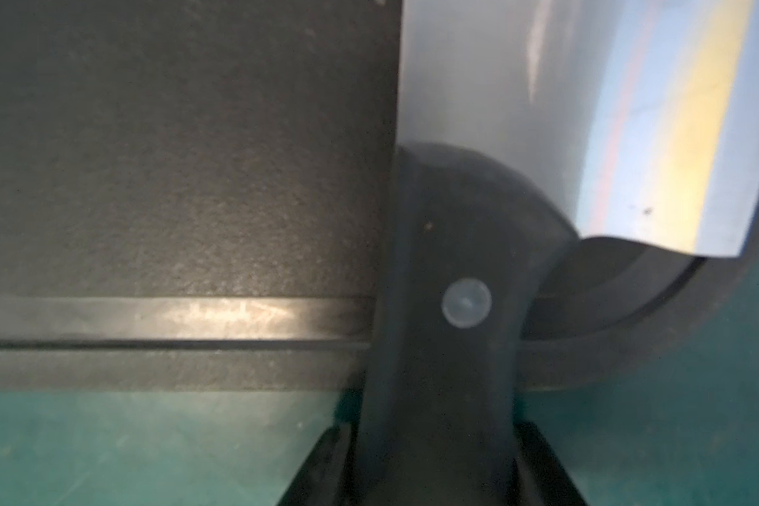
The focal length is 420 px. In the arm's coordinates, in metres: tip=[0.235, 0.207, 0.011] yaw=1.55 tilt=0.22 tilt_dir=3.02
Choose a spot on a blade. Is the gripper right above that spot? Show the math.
Blade: pixel (656, 19)
Where the gripper would land: (435, 472)
Gap right in the picture ≈ 0.035 m
Gap up in the picture ≈ 0.087 m
Picture right, in the arm's axes = (cos(yaw), sin(yaw)) = (cos(1.55), sin(1.55)) = (0.021, 1.000)
Picture up, in the arm's axes = (-sin(yaw), cos(yaw)) = (-1.000, 0.021)
Move = gap right × picture right + gap up × picture up = 0.035 × (0.021, 1.000) + 0.087 × (-1.000, 0.021) = (-0.086, 0.037) m
Goal = tip + move = (0.235, 0.207) + (-0.086, 0.037) = (0.149, 0.244) m
Length of the move = √((-0.086)² + 0.037²) = 0.094 m
Lined up (within 0.02 m)? 0.094 ≥ 0.02, so no
